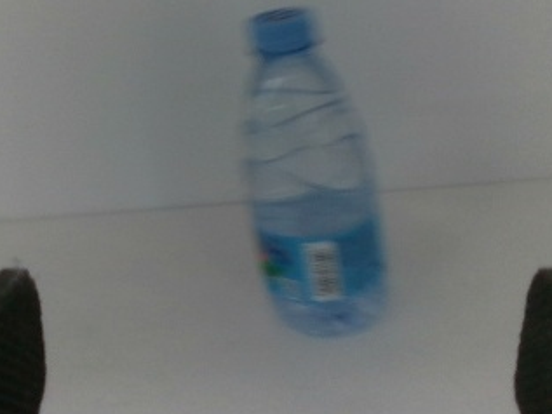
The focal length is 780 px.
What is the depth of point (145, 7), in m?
0.51
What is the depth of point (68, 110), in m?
0.55
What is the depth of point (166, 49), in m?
0.52
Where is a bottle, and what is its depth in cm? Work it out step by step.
Location: (307, 169)
Endpoints: (248, 181), (369, 162)
Size in pixels = sqrt((369 - 248)**2 + (181 - 162)**2) = 122 px
Actual size ~ 6.2 cm
Distance = focal length * actual size / size in pixels = 780 * 6.2 / 122 = 39.6 cm
